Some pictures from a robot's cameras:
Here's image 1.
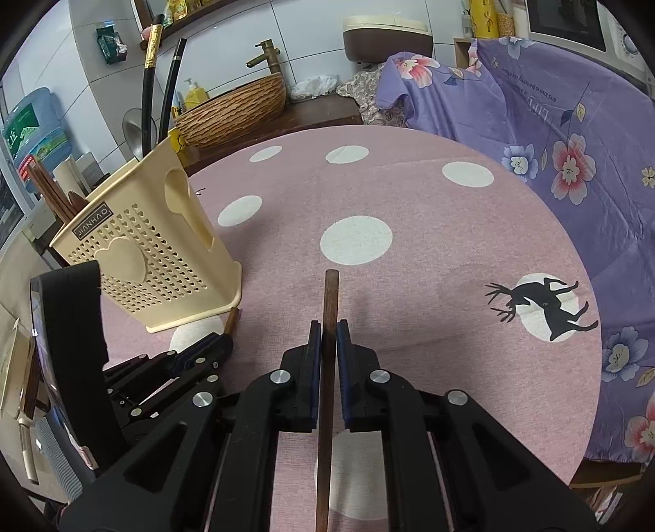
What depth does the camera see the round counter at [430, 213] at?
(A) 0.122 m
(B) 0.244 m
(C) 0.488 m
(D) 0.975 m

(B) 0.244 m

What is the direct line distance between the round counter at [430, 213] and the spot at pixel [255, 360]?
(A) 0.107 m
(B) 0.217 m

(B) 0.217 m

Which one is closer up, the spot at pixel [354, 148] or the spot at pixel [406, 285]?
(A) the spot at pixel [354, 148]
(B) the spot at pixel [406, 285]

(B) the spot at pixel [406, 285]

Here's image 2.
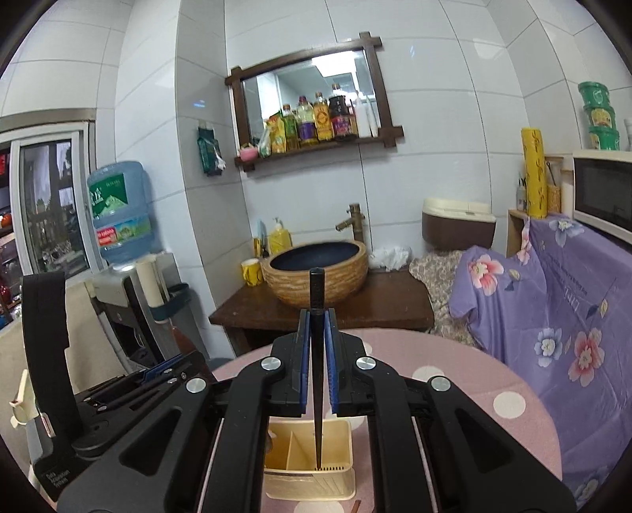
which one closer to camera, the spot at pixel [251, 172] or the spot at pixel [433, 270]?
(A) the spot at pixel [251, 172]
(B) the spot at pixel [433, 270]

(B) the spot at pixel [433, 270]

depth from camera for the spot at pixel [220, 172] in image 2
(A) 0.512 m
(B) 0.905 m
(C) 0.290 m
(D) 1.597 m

(B) 0.905 m

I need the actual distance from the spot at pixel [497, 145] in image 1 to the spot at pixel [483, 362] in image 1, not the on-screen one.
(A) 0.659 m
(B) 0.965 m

(A) 0.659 m

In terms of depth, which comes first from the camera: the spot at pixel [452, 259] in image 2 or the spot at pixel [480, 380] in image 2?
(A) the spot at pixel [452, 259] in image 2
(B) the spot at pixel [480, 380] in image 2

(B) the spot at pixel [480, 380] in image 2

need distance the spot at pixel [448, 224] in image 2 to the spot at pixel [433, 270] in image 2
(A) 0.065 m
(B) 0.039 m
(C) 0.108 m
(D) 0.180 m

(D) 0.180 m

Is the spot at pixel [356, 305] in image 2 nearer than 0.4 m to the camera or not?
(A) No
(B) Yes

(A) No

